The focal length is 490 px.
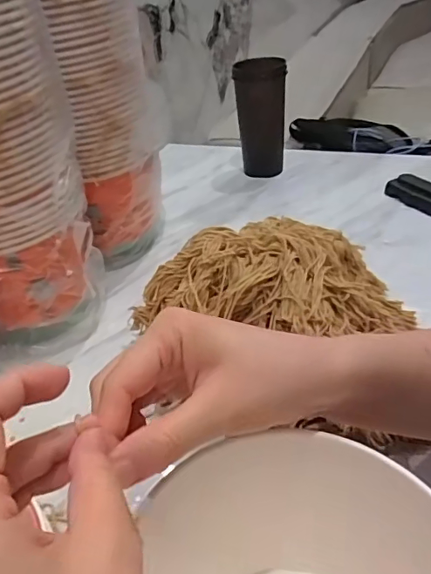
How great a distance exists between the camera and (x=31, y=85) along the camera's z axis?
415 mm

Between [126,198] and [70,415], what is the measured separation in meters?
0.258

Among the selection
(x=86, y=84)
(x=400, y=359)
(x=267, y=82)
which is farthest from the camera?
(x=267, y=82)

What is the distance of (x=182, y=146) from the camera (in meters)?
0.974

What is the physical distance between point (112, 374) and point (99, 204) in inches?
15.86

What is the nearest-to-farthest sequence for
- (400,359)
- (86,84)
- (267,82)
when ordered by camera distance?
(400,359) < (86,84) < (267,82)

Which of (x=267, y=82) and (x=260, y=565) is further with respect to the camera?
(x=267, y=82)

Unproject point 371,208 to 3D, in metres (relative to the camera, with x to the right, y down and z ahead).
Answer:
(0.225, -0.118, 0.725)

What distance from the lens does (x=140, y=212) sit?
24.66 inches

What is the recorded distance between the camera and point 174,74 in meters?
0.974

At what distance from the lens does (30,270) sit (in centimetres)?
46.9

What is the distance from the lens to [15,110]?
16.22 inches

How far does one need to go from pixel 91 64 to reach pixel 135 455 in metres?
0.441

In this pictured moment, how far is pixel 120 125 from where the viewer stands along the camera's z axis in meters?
0.569

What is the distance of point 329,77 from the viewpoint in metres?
1.744

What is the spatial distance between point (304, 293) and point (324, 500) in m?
0.164

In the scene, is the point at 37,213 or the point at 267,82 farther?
the point at 267,82

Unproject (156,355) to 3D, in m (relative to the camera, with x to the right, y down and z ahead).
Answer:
(-0.030, 0.033, 0.244)

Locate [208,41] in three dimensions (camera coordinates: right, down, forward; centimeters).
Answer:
(-2.0, -56.5, 109.3)

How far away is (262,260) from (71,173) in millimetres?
223

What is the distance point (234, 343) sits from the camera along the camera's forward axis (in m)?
0.250

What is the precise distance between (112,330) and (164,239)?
0.189 meters

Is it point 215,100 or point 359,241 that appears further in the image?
point 215,100
